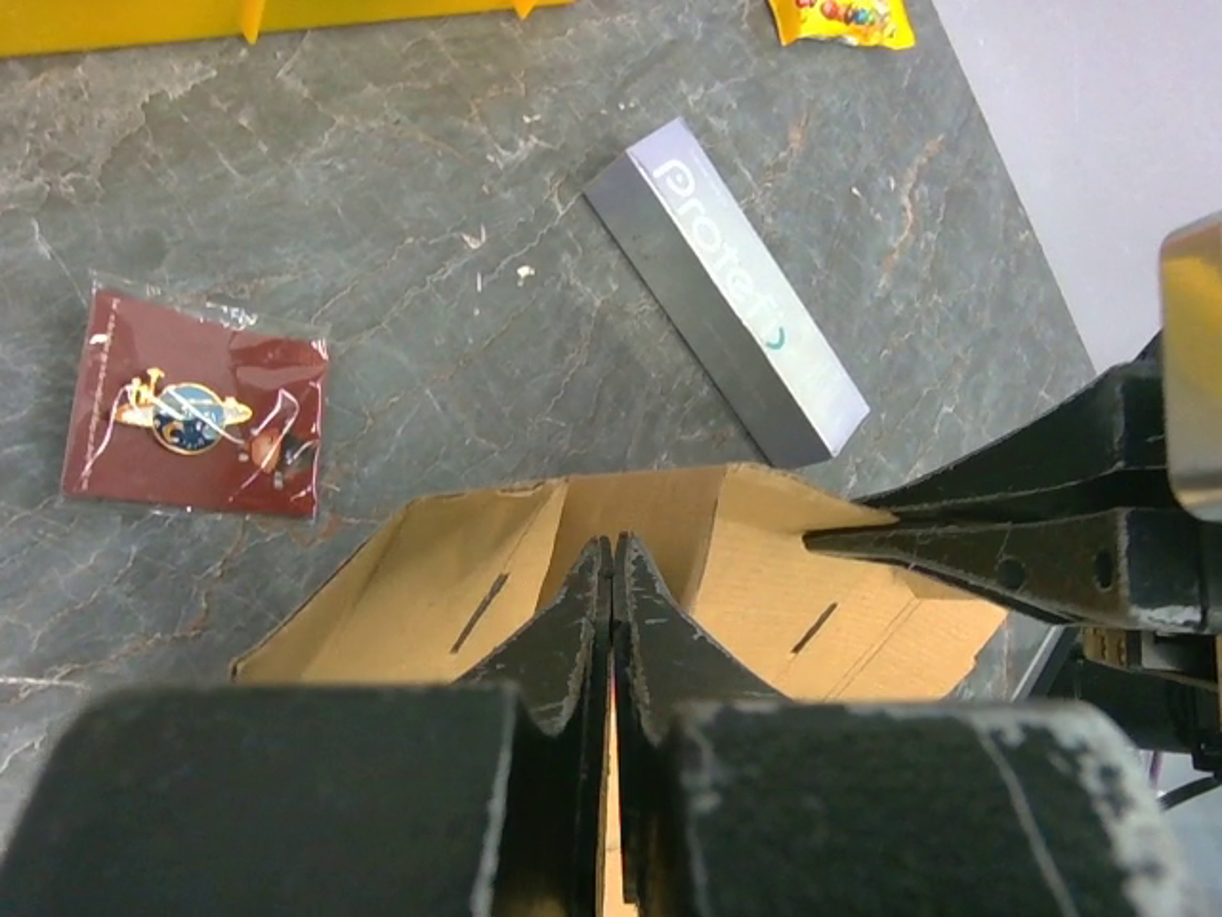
Given the red packet and the grey protein bar box, return the one closer to the camera. Answer: The red packet
What's the actual width across the grey protein bar box (cm)? Answer: ~5.6cm
length the grey protein bar box please
(in cm) Answer: ~16.4cm
What's the spatial distance between the grey protein bar box near (736, 306) and the red packet near (191, 402) (cm)? Answer: ~21.7cm
